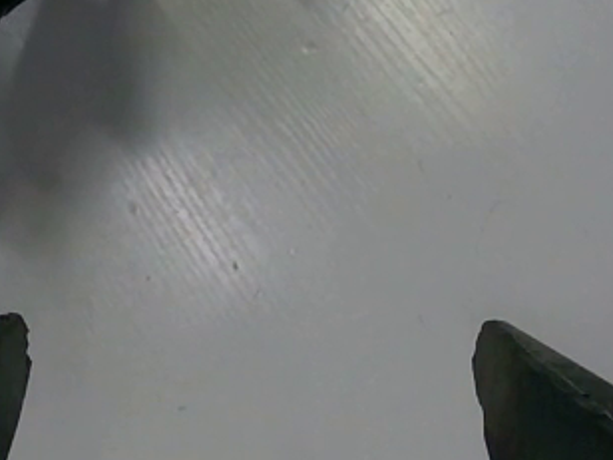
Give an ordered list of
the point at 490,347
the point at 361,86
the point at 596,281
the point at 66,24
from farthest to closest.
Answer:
1. the point at 66,24
2. the point at 361,86
3. the point at 596,281
4. the point at 490,347

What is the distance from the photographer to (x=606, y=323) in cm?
30.8

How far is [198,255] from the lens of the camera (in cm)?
34.8

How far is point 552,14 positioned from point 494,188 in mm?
73

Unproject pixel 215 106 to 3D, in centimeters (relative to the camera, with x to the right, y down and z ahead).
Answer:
(-4.1, -5.5, 34.8)

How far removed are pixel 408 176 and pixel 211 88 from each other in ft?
0.316

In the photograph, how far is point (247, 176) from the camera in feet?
1.127

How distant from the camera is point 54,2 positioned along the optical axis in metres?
0.369

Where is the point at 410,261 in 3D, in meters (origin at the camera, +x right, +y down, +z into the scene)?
(0.043, 0.013, 0.326)

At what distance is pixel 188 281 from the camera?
34.8 cm

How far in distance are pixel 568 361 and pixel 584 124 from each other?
0.212m

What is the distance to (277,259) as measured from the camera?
33.9cm

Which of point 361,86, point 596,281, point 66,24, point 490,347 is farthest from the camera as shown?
point 66,24

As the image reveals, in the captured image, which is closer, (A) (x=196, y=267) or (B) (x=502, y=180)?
(B) (x=502, y=180)

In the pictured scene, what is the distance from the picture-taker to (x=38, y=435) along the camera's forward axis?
0.363 meters

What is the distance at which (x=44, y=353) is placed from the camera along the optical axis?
0.364 m

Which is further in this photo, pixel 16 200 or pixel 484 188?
pixel 16 200

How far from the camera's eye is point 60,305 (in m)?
0.362

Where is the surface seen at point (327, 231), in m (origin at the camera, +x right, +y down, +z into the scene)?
(0.009, 0.001, 0.334)

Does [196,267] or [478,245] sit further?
[196,267]

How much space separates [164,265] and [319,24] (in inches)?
4.97

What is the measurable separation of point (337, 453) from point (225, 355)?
0.208 ft

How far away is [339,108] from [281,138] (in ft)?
0.092
